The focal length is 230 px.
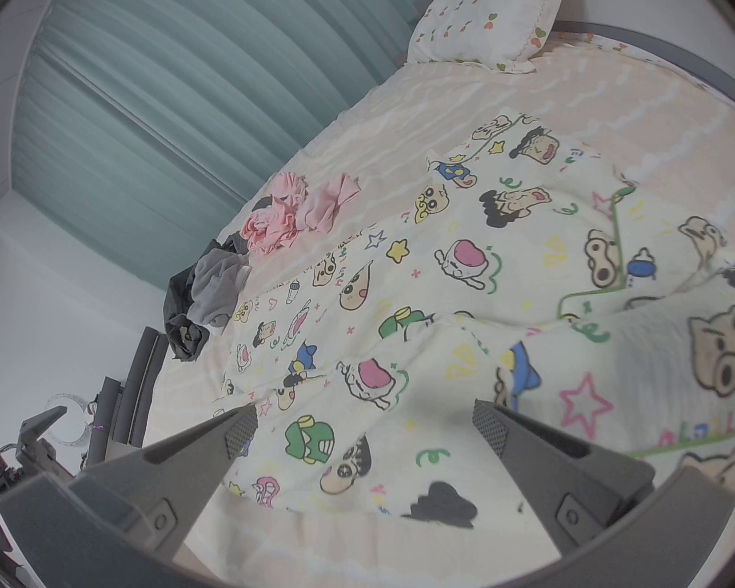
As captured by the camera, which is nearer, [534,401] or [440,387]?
[534,401]

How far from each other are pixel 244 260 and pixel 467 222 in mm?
562

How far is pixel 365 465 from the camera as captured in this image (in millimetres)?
128

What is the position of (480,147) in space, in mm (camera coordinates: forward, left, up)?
(227, -134, 171)

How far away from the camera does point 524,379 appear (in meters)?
0.099

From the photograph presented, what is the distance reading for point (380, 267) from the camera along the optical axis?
9.09 inches

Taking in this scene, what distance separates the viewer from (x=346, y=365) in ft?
0.622

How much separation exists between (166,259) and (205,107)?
1.454m

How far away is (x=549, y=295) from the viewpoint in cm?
13.0

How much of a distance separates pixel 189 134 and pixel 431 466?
182.2cm

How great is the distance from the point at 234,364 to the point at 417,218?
35.4cm

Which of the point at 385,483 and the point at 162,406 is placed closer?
the point at 385,483

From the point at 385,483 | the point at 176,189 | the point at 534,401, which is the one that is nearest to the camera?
the point at 534,401

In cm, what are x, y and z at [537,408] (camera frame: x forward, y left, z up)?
(8.8, -8.2, -5.4)

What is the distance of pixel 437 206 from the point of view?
0.222 m

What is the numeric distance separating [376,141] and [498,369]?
48.8cm

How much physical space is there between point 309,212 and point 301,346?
9.15 inches

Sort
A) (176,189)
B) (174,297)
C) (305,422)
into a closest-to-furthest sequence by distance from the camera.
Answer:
1. (305,422)
2. (174,297)
3. (176,189)

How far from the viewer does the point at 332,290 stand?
0.267 meters

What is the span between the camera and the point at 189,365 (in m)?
0.546

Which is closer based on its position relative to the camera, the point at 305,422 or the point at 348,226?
the point at 305,422

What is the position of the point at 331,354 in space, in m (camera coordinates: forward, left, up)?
(0.216, 0.034, -0.059)

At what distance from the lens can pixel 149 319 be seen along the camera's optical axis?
1837 millimetres
